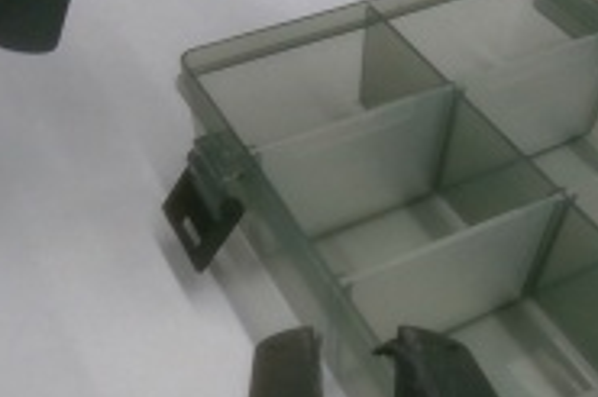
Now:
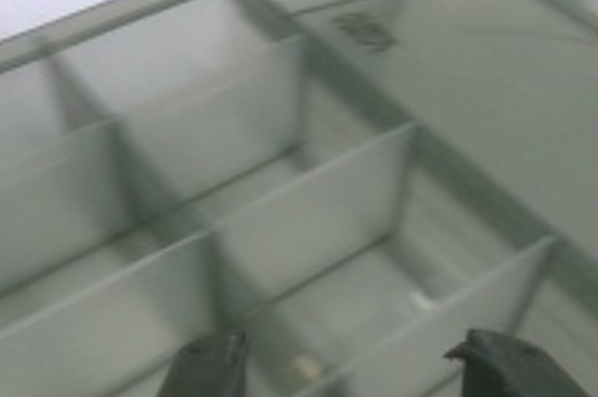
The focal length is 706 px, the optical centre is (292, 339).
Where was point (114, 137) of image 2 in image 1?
[452, 102]
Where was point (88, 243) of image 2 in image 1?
[391, 202]
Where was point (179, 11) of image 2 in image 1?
out of view
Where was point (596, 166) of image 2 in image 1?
out of view
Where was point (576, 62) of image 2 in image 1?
out of view
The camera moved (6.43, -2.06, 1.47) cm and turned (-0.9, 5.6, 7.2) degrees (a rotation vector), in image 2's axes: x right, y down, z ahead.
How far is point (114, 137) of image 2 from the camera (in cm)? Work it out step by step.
Same point in image 1: (452, 102)
Lens distortion: small
Without the rotation = (452, 102) rotated by (0.9, -5.6, -7.2) degrees = (351, 80)
Parallax in x = 351 - 114 = 237 px
Pixels from centre = 351 - 292 = 59 px
Depth = (focal length * move right - pixels from centre * move ahead) / parallax = (706 * 6.43 - 59 * 1.47) / 237 = (4539.58 - 86.73) / 237 = 4452.85 / 237 = 18.8 cm
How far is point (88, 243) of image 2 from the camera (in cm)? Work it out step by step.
Same point in image 1: (391, 202)
Lens distortion: small
Without the rotation = (391, 202) rotated by (0.9, -5.6, -7.2) degrees = (303, 185)
Parallax in x = 303 - 88 = 215 px
Pixels from centre = 303 - 292 = 11 px
Depth = (focal length * move right - pixels from centre * move ahead) / parallax = (706 * 6.43 - 11 * 1.47) / 215 = (4539.58 - 16.17) / 215 = 4523.41 / 215 = 21.0 cm
